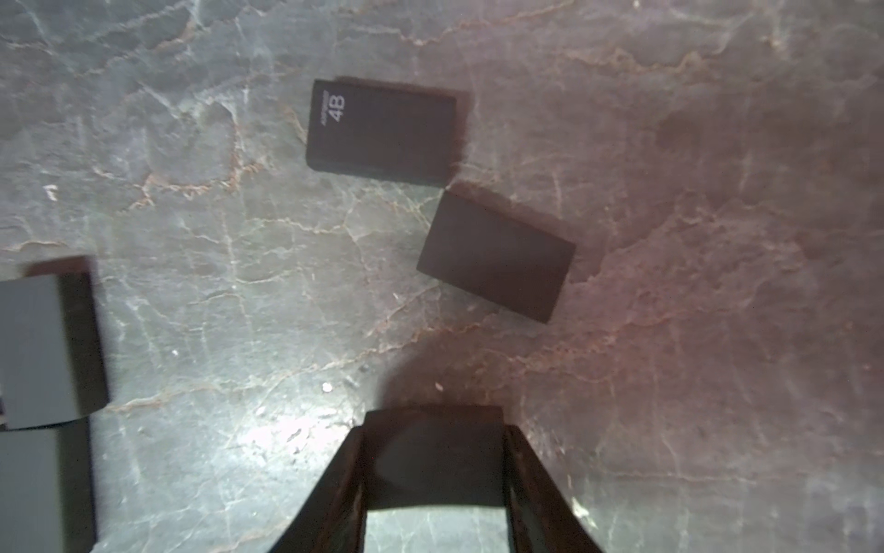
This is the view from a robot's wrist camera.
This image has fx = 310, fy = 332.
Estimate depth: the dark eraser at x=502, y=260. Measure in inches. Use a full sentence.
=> Looking through the camera, the dark eraser at x=502, y=260 is about 3.8 inches away.
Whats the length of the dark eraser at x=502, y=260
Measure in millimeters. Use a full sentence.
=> The object referred to as the dark eraser at x=502, y=260 is roughly 44 millimeters long.
